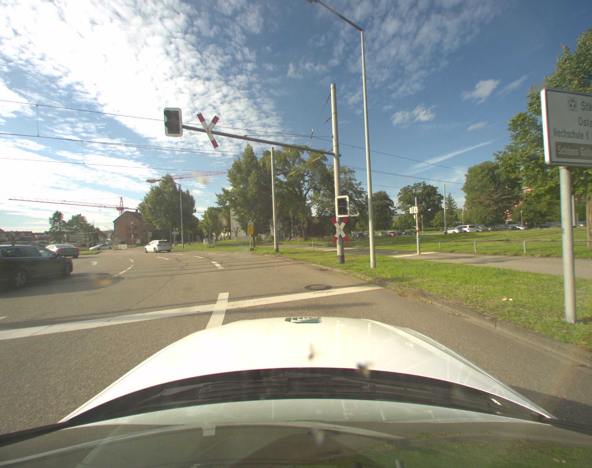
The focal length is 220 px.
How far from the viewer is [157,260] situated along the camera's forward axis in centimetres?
1669

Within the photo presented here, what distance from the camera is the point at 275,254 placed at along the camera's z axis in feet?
55.5

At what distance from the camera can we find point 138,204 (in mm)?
33441

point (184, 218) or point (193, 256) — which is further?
point (184, 218)

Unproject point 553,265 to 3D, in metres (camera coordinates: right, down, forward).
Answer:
(8.56, 1.11, 7.48)

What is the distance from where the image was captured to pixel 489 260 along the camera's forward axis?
31.3 ft

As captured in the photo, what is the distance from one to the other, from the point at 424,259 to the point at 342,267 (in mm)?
3992

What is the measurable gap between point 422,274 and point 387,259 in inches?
174

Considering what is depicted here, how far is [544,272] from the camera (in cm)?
669

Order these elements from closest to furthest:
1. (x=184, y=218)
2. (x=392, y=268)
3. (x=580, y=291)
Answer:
(x=580, y=291), (x=392, y=268), (x=184, y=218)

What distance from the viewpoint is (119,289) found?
6.95 m

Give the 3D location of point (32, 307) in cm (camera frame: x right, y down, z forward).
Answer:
(-630, 174, 522)

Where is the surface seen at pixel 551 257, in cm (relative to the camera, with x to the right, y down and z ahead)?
(1029, 101, 909)

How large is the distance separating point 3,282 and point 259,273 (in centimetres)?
773

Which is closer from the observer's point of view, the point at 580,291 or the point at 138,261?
the point at 580,291

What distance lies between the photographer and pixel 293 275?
8452 millimetres

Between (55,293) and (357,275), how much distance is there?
9.24 m

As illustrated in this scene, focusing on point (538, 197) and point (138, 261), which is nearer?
point (538, 197)

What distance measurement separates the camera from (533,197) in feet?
37.3

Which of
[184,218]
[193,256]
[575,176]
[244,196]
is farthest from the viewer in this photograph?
[184,218]

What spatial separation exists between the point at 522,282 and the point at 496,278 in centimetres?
51

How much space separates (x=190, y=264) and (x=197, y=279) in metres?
5.78

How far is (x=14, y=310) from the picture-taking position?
506cm
